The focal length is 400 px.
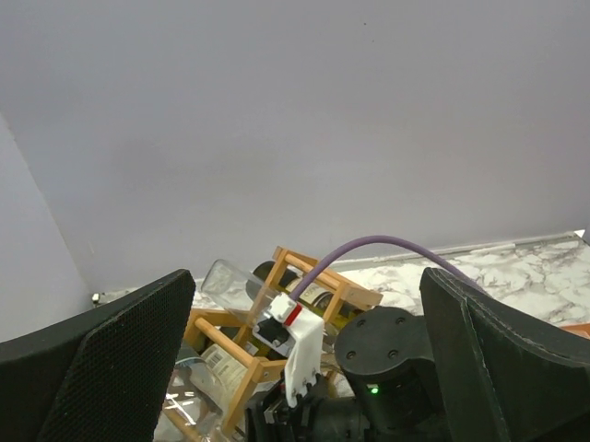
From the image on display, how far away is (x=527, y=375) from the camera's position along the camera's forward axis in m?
0.07

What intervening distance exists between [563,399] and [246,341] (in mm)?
523

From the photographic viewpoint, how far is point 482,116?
75.0cm

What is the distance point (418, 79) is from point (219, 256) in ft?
1.72

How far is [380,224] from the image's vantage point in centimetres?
86.6

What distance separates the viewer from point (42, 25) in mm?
588

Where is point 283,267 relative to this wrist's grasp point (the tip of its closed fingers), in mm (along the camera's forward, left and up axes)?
(422, 20, -46)

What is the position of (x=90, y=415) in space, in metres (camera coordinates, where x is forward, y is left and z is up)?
(0.086, 0.042, -0.041)

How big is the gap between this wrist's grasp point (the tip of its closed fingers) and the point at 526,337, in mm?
83

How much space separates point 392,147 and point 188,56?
394 mm

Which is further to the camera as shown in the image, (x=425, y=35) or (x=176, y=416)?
(x=425, y=35)

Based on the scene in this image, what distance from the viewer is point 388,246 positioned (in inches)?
35.37

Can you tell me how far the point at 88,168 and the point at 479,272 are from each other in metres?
0.81

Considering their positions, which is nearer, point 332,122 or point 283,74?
point 283,74

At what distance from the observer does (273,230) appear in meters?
0.84

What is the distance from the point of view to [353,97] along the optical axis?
698 millimetres

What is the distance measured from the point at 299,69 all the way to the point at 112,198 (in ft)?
1.34

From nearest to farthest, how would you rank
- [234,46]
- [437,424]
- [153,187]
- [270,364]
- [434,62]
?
[437,424], [270,364], [234,46], [434,62], [153,187]

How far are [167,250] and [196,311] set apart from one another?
1.241 ft

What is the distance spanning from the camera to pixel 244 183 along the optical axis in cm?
76.9

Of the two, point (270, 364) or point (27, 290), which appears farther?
point (27, 290)

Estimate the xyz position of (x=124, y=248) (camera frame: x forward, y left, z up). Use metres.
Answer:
(0.815, 0.334, -0.054)

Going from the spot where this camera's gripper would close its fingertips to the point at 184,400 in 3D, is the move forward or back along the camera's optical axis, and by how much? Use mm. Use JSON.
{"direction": "forward", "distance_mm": 233}

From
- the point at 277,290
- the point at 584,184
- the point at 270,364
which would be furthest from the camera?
the point at 584,184

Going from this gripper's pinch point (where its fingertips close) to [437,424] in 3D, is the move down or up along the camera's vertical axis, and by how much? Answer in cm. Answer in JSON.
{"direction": "down", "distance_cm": 10.8}

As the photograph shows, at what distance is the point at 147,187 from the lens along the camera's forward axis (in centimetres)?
74.7

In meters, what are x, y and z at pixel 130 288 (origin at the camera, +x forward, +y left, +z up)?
(0.871, 0.346, -0.144)
